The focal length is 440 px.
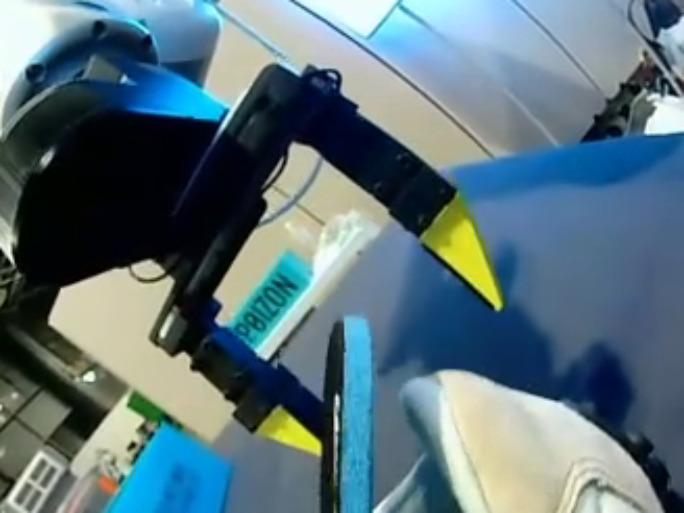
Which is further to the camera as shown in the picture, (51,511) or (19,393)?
(19,393)

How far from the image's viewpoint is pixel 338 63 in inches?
76.39

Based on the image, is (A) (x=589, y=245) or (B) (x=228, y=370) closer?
(B) (x=228, y=370)

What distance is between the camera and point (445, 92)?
2007 mm

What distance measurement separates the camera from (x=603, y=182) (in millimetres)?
320

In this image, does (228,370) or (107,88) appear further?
(228,370)

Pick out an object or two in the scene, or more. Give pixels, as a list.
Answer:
- insole [349, 449]

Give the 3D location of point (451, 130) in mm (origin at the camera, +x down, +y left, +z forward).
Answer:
(-624, -517, 2027)

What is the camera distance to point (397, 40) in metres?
1.938

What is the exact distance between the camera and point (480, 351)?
12.18 inches

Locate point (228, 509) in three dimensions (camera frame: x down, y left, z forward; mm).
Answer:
(342, 158, 518)

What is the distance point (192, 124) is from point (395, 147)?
0.068 metres

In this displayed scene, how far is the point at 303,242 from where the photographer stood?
7.048 feet

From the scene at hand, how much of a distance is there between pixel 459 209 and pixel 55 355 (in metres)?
7.827

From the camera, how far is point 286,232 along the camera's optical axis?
7.163 feet

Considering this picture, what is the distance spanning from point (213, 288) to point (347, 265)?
1539 millimetres

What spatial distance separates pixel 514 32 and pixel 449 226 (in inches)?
92.51

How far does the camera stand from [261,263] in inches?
88.19
